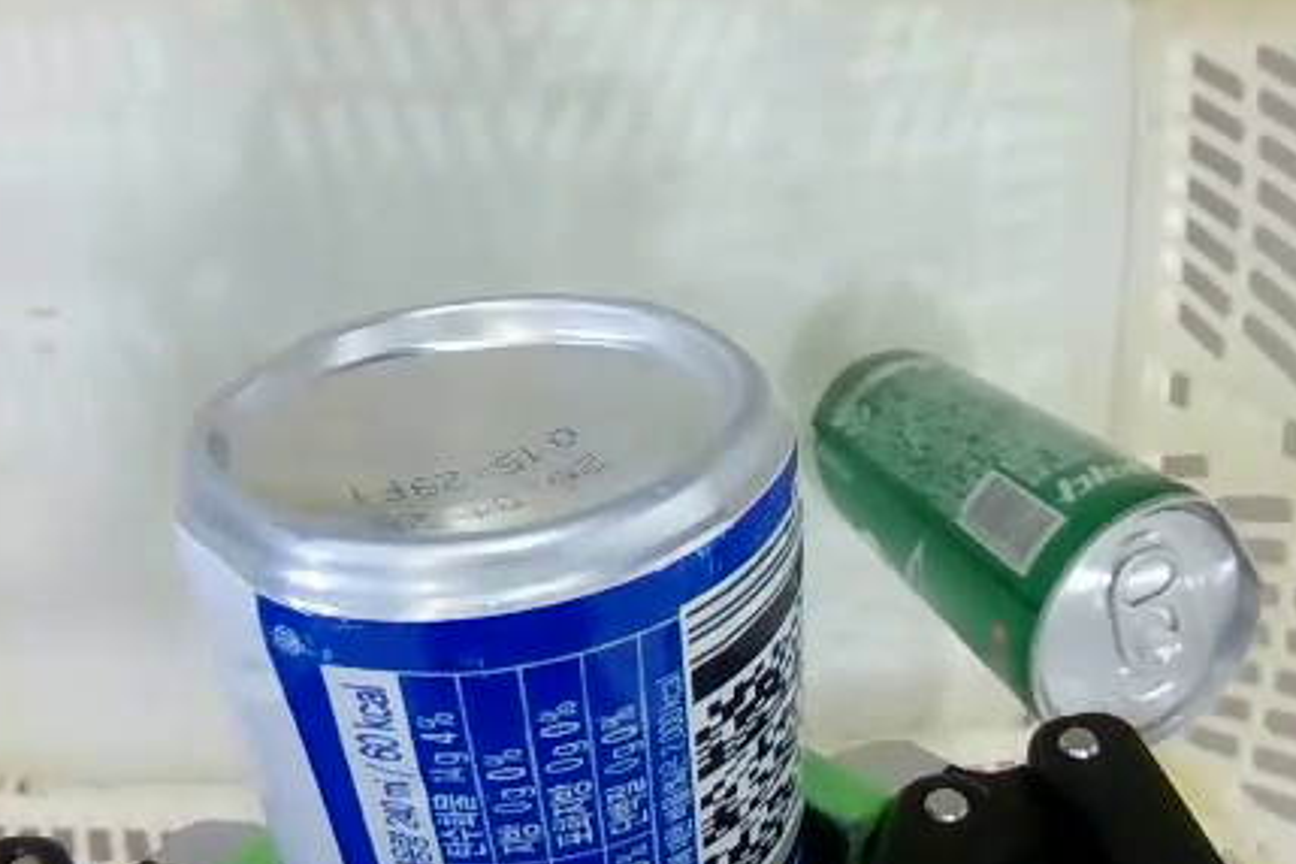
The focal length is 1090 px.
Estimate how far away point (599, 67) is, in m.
0.267
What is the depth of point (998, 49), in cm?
27.8
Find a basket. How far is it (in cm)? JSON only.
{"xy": [107, 28], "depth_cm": 24.7}
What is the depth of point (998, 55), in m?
0.278
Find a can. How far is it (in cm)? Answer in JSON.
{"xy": [496, 530], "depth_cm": 8.3}
